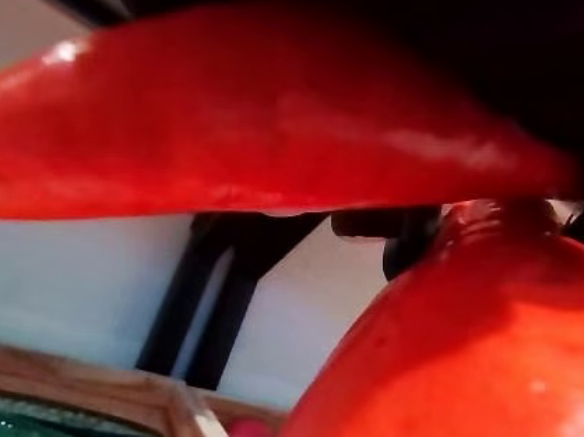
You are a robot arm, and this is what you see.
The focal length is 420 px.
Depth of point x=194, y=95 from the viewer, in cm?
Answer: about 6.6 centimeters
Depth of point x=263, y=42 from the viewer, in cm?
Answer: about 6.8 centimeters
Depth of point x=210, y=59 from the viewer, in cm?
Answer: about 6.8 centimeters
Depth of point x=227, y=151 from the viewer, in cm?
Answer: about 6.6 centimeters
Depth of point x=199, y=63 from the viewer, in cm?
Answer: about 6.8 centimeters
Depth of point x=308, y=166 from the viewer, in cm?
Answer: about 6.8 centimeters
